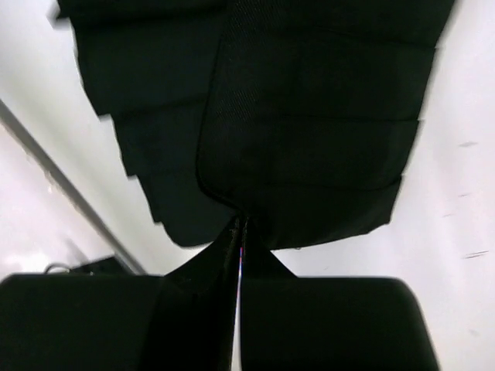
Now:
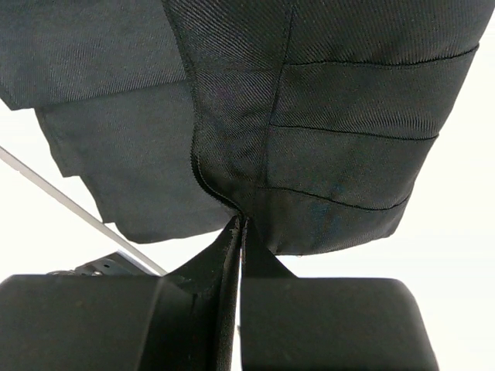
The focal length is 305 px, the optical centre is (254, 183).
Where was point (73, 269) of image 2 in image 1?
[68, 270]
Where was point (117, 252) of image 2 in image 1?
[113, 256]
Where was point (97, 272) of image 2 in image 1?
[92, 273]
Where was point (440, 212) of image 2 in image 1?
[392, 245]
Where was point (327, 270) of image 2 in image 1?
hidden
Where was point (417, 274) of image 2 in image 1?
hidden
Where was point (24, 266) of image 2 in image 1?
[20, 262]
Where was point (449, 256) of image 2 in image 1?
hidden
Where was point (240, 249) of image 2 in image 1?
on the gripper
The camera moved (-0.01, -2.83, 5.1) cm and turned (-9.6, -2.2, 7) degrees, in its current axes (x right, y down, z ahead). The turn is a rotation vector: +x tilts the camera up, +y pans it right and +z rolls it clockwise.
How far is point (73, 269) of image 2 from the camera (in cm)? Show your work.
In image 1: (68, 270)
Lens distortion: small
Corrected for the turn = (68, 270) rotated by (9.6, 2.2, -7) degrees = (98, 235)
Shift in y = 235 - 269 = -34 px
Pixels from centre = 235 - 183 = 52 px
Depth = (focal length × move down - pixels from centre × move ahead) / shift = (305 × (-2.83) - 52 × 5.1) / (-34) = (-863.15 - 265.2) / (-34) = -1128.35 / (-34) = 33.2 cm
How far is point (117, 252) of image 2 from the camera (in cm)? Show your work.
In image 1: (113, 256)
Lens distortion: small
Corrected for the turn = (113, 256) rotated by (9.6, 2.2, -7) degrees = (137, 218)
Shift in y = 218 - 252 = -34 px
Pixels from centre = 218 - 183 = 35 px
Depth = (focal length × move down - pixels from centre × move ahead) / shift = (305 × (-2.83) - 35 × 5.1) / (-34) = (-863.15 - 178.5) / (-34) = -1041.65 / (-34) = 30.6 cm
